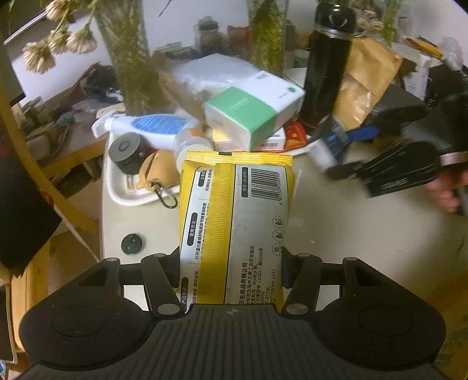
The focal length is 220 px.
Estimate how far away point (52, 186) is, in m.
0.426
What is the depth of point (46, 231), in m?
0.330
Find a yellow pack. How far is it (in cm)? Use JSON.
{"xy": [234, 222], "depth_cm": 12.1}
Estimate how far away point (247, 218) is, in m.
0.123
